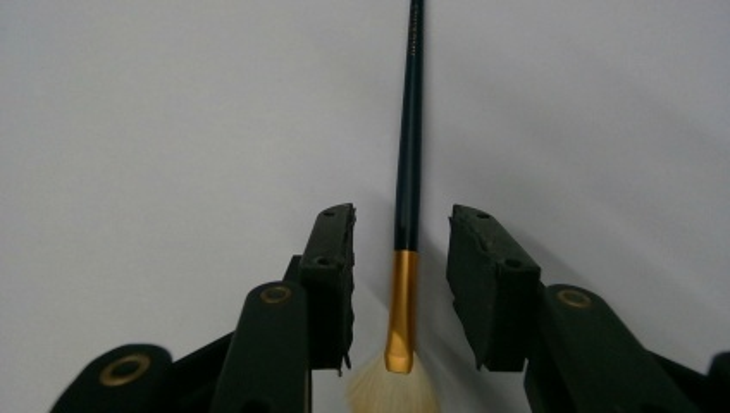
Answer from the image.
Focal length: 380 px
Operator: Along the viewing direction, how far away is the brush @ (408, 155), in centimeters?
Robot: Close to 13.1 cm.
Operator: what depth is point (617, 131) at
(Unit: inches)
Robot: I'd say 4.9 in.
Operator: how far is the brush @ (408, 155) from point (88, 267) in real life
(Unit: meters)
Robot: Straight line: 0.131 m.
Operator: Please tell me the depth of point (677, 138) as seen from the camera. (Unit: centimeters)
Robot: About 12.1 cm.
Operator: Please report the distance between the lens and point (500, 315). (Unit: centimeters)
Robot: I'd say 7.0 cm.
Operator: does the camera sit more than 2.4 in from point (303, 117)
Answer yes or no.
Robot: Yes
